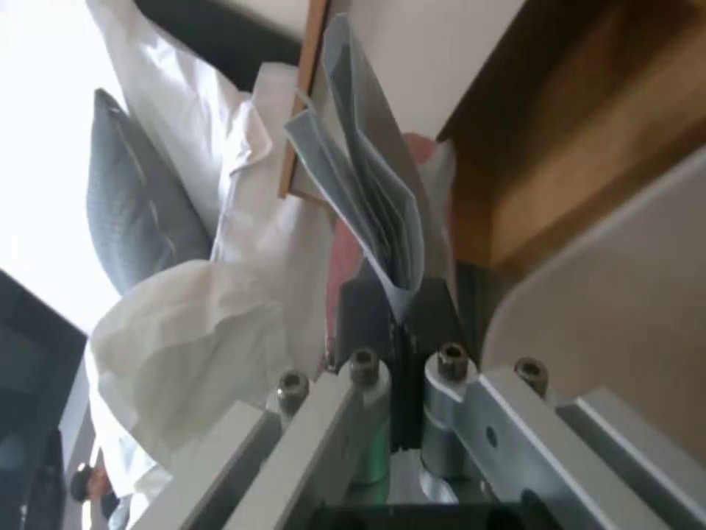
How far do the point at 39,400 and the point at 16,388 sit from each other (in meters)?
0.24

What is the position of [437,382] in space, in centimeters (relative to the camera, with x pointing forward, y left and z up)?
(9.6, -2.3, -2.4)

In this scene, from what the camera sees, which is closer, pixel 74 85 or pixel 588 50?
pixel 588 50

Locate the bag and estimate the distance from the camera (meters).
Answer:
(371, 199), 0.131 meters

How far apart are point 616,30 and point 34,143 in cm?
152.6

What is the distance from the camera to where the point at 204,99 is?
26.40 inches

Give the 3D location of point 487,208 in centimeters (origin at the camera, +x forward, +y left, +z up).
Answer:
(64.9, -24.3, 7.7)

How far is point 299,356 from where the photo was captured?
55.0 centimetres

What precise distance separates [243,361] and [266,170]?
26.2 centimetres

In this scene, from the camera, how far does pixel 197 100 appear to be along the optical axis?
675mm

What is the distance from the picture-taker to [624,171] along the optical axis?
0.41 metres

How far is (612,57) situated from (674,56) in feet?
0.26

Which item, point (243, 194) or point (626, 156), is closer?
point (626, 156)

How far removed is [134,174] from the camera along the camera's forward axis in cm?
64.7

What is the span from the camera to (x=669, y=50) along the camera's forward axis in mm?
381

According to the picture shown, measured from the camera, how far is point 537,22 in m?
0.60

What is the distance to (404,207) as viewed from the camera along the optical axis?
0.13 metres

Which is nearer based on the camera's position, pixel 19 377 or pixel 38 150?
pixel 38 150
